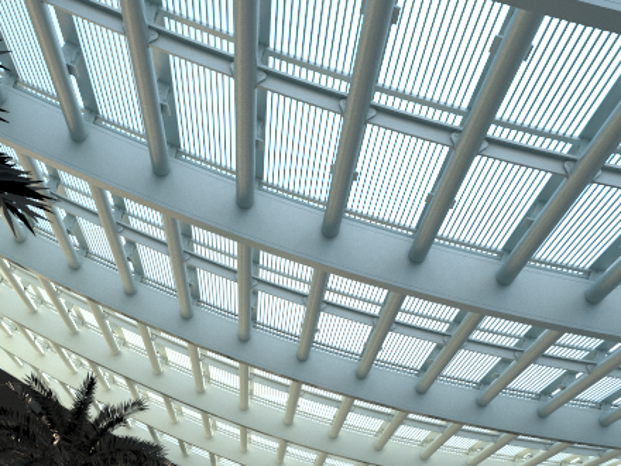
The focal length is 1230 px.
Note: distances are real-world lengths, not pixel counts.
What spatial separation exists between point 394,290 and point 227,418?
12.2 meters

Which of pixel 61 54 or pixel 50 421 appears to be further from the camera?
pixel 50 421

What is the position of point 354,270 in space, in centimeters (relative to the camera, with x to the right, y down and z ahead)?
(47, 40, 1329)

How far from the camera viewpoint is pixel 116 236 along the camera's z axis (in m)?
16.7

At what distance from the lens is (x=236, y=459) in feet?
101

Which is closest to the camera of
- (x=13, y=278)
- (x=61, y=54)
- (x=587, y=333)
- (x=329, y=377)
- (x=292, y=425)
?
(x=61, y=54)

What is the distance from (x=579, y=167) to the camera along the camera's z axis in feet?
33.8

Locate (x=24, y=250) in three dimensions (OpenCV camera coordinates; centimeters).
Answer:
(-446, 26, 1946)

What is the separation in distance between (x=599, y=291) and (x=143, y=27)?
5.44 m

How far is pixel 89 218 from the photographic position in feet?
54.5

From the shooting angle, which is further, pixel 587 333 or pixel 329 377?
pixel 329 377

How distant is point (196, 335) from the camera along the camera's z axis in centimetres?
1919

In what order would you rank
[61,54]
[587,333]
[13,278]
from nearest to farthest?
[61,54], [587,333], [13,278]

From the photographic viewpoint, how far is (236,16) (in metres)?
9.58

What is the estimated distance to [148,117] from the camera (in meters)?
12.1

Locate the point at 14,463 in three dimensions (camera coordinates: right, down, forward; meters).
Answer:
(-6.26, 4.77, 25.47)

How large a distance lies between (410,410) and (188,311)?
373 centimetres

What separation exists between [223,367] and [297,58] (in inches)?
481

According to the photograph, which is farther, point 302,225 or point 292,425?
point 292,425

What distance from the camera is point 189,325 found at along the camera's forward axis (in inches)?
757

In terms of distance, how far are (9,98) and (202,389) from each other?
11.9m

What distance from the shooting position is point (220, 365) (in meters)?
22.3

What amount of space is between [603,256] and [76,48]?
565 centimetres
